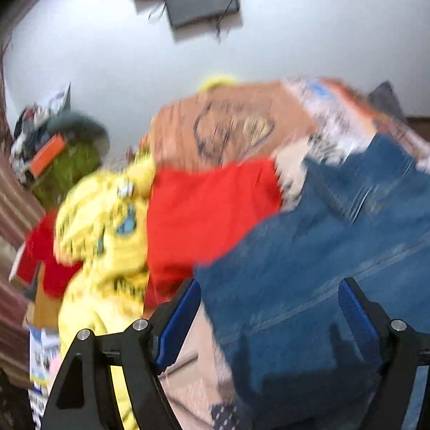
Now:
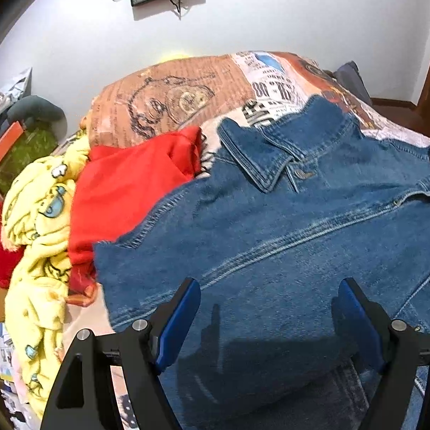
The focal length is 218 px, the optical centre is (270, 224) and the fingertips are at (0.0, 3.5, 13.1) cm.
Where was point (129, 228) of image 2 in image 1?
[222, 252]
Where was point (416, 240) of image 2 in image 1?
out of view
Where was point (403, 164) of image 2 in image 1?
out of view
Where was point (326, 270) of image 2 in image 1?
[402, 289]
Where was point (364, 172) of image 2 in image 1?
[423, 203]
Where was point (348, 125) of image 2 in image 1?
[409, 162]
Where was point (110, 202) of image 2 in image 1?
[192, 226]
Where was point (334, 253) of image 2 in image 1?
[407, 274]
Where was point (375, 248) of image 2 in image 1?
out of view
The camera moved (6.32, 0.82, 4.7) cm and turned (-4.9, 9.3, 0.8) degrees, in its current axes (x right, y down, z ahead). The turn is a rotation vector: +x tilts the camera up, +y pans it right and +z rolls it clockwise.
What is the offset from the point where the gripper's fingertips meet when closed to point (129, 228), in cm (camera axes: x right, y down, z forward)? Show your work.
Match in image 1: (222, 252)
Lens distortion: too large to triangulate
Depth by eye ≈ 23.1 cm
Right of the camera ≈ -17.6 cm
Down from the camera ≈ 0.5 cm
From the fingertips = (right, down, depth) - fingertips = (-17.6, 0.5, 23.1) - (0.0, 3.5, 13.1) = (-17.6, -3.0, 10.0) cm
Between the fingers? no
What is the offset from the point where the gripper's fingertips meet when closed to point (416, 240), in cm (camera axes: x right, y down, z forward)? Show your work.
Match in image 1: out of view, so can't triangulate
Depth by eye ≈ 18.4 cm
Right of the camera ≈ 14.9 cm
Down from the camera ≈ 1.6 cm
From the fingertips = (right, down, depth) - fingertips = (14.9, 1.6, 18.4) - (0.0, 3.5, 13.1) = (14.9, -1.9, 5.3) cm
Between the fingers? no
